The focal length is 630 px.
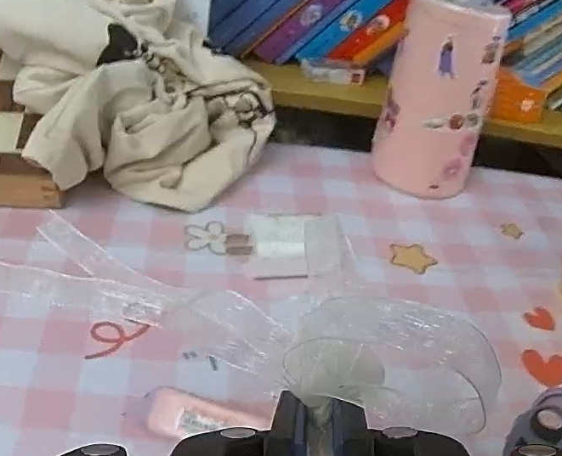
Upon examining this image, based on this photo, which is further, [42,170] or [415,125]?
[415,125]

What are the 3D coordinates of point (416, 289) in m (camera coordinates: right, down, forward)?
(0.090, 0.041, 0.418)

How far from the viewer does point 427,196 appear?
1.705ft

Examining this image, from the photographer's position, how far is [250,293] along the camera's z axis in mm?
394

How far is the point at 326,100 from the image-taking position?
0.573 m

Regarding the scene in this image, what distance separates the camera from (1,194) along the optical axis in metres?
0.417

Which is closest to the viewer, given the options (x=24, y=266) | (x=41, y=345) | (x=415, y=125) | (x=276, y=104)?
(x=41, y=345)

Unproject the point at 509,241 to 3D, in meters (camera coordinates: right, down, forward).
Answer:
(0.182, 0.010, 0.486)

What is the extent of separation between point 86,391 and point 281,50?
40.9 cm

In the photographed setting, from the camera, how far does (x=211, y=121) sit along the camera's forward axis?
51.3 cm

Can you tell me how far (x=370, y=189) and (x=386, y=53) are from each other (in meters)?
0.173

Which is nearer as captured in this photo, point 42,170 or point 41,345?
point 41,345

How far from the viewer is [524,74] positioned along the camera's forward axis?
0.613 m

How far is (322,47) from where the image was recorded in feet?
2.006

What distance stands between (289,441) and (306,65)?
53.3 centimetres

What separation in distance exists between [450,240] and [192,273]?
20.0 cm

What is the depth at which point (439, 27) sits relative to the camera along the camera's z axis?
0.449 m

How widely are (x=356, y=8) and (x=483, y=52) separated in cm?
17.7

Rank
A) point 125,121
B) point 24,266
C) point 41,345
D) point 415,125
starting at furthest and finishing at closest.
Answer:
point 415,125 > point 125,121 > point 24,266 > point 41,345

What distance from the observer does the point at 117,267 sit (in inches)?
15.58

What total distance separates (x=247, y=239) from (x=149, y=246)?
68mm

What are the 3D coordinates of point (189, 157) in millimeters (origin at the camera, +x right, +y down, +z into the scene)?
(-69, -53, 475)

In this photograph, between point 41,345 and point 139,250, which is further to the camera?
point 139,250
